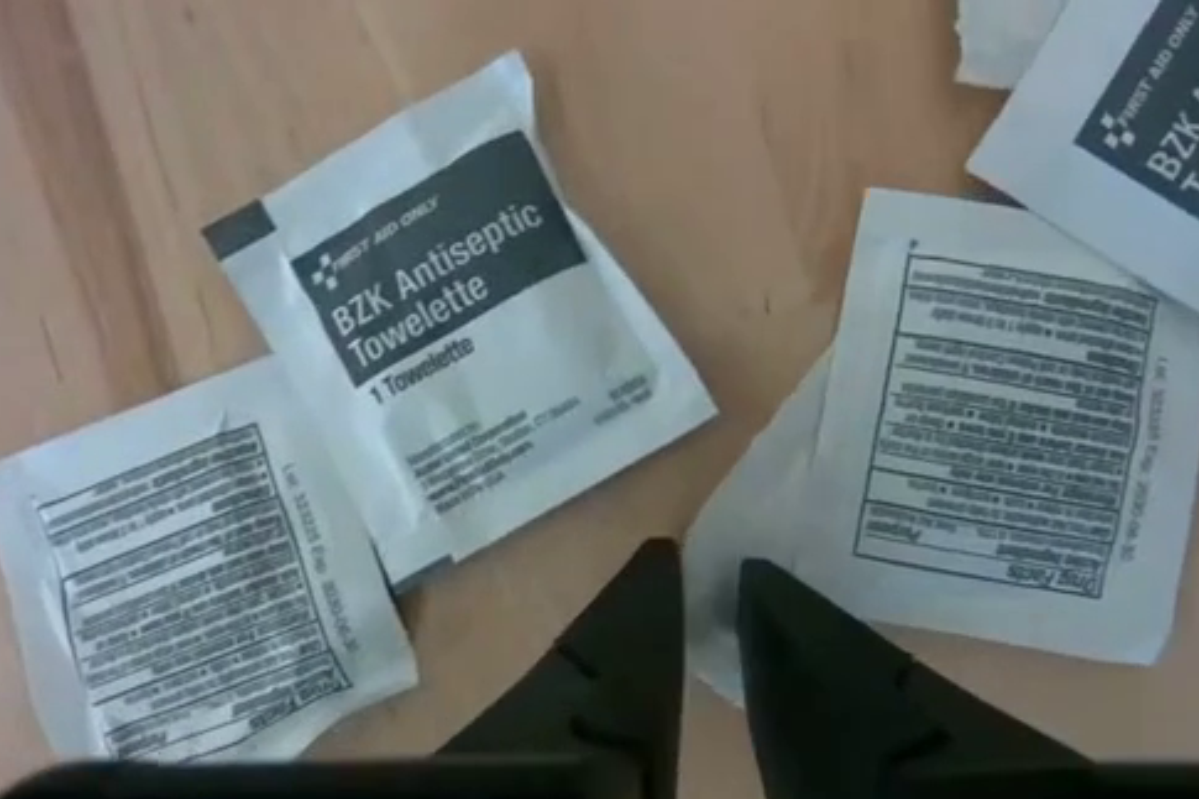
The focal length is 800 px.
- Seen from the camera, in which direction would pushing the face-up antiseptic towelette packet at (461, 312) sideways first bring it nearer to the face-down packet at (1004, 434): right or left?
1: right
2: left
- 1
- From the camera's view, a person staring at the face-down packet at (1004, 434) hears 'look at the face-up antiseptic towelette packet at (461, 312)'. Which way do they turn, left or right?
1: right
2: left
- 2
